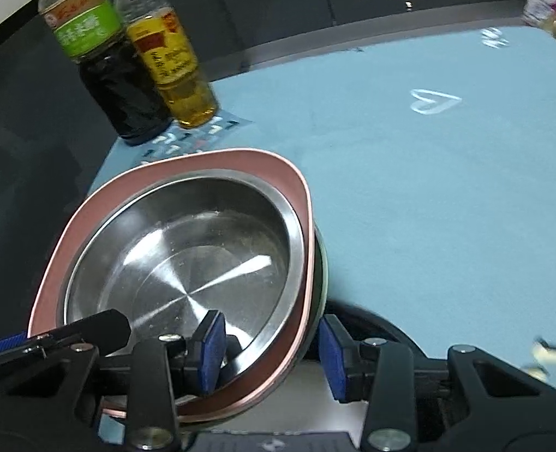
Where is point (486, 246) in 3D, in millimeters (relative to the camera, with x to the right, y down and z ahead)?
(139, 14, 246)

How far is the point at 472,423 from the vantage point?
5.7 centimetres

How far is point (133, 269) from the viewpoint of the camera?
0.20m

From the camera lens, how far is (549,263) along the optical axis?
22.1 cm

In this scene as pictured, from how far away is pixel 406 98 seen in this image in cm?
36.9

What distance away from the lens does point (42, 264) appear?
480 millimetres

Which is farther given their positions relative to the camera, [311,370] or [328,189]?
[328,189]

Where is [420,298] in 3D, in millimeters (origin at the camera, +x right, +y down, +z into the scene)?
(89, 45, 240)

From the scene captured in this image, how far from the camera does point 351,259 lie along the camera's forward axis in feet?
0.90

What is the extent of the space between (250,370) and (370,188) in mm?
217

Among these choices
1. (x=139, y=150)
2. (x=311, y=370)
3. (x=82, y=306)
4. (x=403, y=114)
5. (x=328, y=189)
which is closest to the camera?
(x=82, y=306)

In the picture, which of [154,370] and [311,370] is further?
[311,370]

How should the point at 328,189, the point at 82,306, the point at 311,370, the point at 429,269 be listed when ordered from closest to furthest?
the point at 82,306, the point at 311,370, the point at 429,269, the point at 328,189

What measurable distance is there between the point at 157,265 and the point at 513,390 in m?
0.17

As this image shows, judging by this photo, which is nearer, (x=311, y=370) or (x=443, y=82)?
(x=311, y=370)

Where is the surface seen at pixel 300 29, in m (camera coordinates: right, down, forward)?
(0.092, -0.765, 1.455)

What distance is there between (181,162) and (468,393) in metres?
0.17

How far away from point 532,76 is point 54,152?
2.051 ft

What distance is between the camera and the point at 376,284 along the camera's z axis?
257 mm

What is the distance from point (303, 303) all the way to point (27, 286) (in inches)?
18.14

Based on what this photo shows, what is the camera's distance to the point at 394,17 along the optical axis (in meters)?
1.37

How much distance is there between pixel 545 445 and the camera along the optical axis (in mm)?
47

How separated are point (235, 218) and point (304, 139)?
0.20 meters
